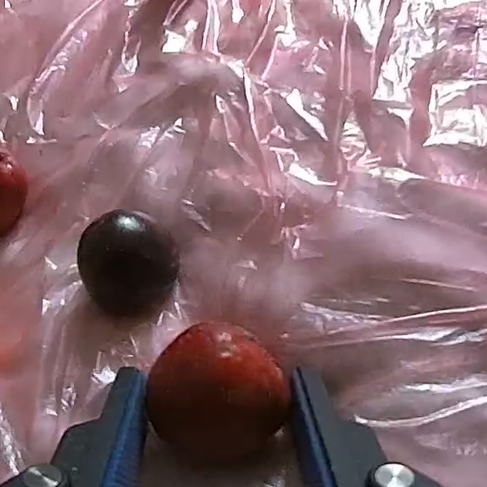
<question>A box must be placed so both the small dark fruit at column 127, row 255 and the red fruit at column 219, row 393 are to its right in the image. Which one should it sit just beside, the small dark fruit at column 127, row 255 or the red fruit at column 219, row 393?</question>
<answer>the small dark fruit</answer>
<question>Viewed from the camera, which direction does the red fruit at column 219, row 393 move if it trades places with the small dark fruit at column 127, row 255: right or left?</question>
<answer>left</answer>
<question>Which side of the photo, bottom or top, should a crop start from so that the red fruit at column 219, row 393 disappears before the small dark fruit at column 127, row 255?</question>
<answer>bottom</answer>
